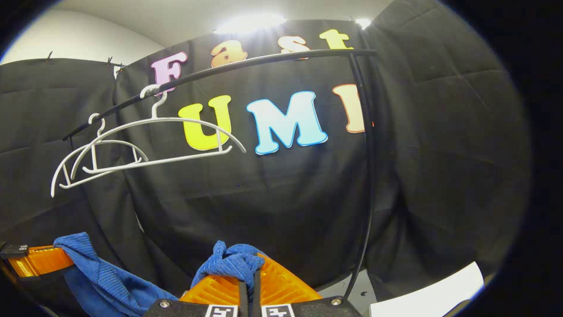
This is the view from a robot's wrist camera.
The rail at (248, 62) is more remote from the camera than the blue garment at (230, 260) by 0.206 m.
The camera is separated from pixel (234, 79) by 0.906 m.
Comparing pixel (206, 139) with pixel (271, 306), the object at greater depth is pixel (206, 139).
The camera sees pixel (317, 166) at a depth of 0.910 m.
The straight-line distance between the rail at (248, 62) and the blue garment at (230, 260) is 0.350 m.
